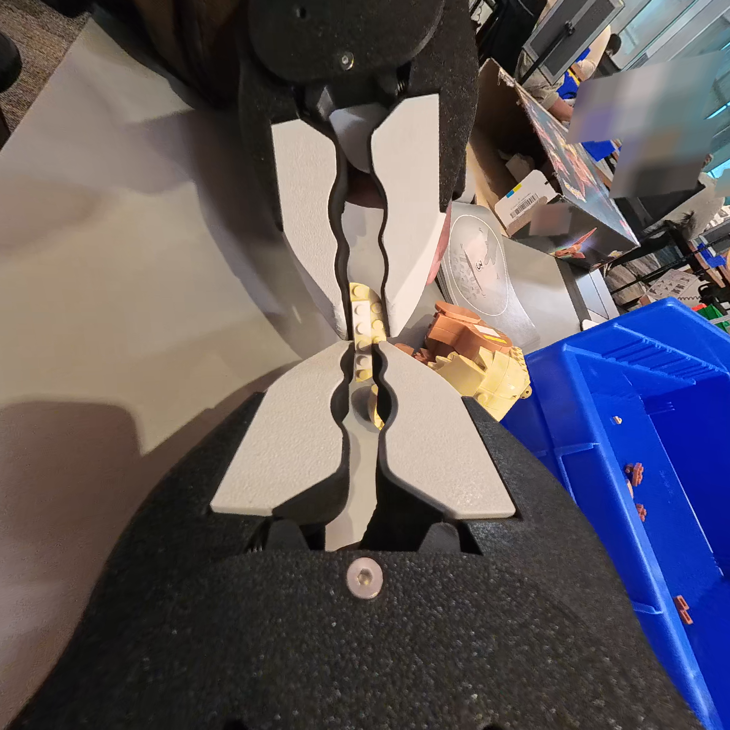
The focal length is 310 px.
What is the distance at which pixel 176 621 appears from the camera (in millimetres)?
45

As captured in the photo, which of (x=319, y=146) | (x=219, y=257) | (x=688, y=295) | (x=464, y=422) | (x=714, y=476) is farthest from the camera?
(x=688, y=295)

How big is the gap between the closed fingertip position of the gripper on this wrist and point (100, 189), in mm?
158

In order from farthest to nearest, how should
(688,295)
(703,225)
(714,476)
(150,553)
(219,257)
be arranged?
(688,295)
(703,225)
(714,476)
(219,257)
(150,553)

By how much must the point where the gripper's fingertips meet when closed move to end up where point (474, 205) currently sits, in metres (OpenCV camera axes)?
(0.123, -0.170, 0.198)

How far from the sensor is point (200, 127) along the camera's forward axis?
20.7cm

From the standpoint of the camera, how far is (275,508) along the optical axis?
6.4cm

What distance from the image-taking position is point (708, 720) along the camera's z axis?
12.8cm

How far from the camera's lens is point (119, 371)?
0.13 metres

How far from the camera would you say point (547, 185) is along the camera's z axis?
0.37 meters

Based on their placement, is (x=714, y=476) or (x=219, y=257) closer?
(x=219, y=257)

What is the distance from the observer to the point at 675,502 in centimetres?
31.2

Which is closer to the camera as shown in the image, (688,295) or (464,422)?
(464,422)

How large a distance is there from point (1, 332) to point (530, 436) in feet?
0.88

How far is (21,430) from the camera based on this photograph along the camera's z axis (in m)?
0.11

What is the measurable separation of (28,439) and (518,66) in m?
2.51

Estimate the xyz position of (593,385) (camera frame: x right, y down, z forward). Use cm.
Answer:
(20.9, 1.9, 28.0)

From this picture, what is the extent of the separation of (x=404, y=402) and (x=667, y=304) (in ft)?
0.56

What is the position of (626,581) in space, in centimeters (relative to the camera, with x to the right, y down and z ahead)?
(13.2, 10.9, 15.4)

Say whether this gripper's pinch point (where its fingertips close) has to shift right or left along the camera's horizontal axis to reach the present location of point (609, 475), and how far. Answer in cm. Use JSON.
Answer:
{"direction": "right", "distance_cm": 13.3}

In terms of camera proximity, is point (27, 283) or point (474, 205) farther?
point (474, 205)

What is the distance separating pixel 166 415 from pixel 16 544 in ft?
0.18

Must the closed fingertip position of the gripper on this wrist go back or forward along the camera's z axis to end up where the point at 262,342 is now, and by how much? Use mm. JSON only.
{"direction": "forward", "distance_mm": 27}

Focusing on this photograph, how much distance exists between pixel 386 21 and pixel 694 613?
43.0 cm

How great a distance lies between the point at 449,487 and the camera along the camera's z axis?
69 millimetres

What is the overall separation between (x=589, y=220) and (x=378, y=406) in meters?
0.48

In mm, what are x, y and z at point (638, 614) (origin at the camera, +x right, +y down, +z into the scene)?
(132, 121, 148)
